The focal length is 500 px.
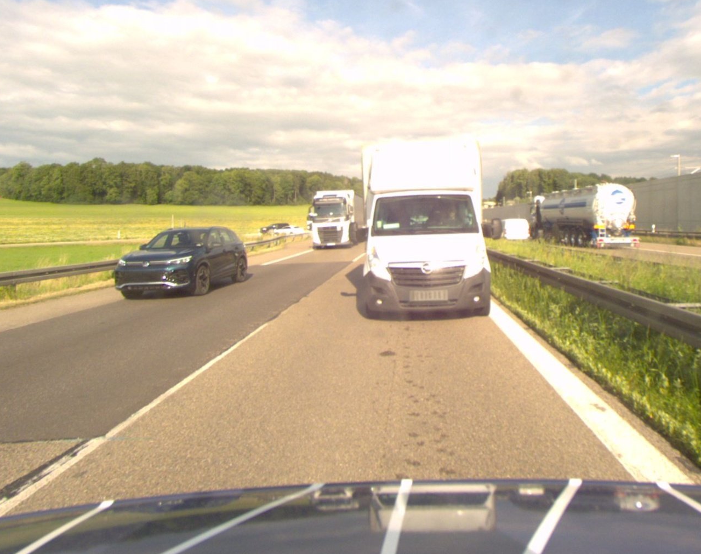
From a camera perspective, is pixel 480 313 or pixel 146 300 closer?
pixel 480 313

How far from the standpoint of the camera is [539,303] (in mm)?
7738

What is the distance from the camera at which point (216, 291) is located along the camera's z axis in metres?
13.9

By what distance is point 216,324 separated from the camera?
926 cm

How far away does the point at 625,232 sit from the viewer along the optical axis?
25.1 meters

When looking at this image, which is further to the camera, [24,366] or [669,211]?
[669,211]

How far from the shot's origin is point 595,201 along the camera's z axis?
2677cm

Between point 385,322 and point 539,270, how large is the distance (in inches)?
154

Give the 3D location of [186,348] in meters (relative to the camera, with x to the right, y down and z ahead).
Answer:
(-2.24, 0.97, 7.48)

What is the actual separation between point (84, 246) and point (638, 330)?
2777 inches

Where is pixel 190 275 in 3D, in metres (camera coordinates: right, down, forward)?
(-3.51, -0.08, 11.82)

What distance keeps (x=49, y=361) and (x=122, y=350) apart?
0.84 m

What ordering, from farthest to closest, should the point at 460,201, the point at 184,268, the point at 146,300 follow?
the point at 146,300
the point at 184,268
the point at 460,201

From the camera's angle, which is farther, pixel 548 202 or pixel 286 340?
pixel 548 202

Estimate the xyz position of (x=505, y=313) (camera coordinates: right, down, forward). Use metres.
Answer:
(2.82, 0.65, 8.80)

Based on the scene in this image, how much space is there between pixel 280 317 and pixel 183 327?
64.1 inches

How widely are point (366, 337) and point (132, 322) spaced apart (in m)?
4.84

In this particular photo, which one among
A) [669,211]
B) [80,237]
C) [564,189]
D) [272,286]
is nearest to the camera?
[272,286]

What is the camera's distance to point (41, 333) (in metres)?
9.42

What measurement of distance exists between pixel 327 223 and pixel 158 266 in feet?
70.2

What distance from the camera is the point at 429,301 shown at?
25.3ft

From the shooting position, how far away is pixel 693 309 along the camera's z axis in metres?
4.64

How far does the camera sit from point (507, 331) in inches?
293
